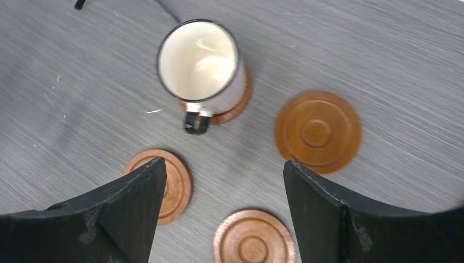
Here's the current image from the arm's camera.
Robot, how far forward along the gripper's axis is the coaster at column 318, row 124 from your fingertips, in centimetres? In the gripper's forward direction, the gap from the tips to the coaster at column 318, row 124 measures 12.8 centimetres.
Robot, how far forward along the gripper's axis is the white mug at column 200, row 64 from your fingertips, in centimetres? In the gripper's forward direction, the gap from the tips to the white mug at column 200, row 64 measures 14.6 centimetres.
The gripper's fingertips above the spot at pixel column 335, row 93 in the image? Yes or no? No.
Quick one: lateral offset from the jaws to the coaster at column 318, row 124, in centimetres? Relative to the jaws, the side-to-side position of the coaster at column 318, row 124 is 12.1 centimetres right.
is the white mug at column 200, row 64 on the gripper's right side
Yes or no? No.
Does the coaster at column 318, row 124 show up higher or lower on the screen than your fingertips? In the picture, the coaster at column 318, row 124 appears higher than the fingertips.
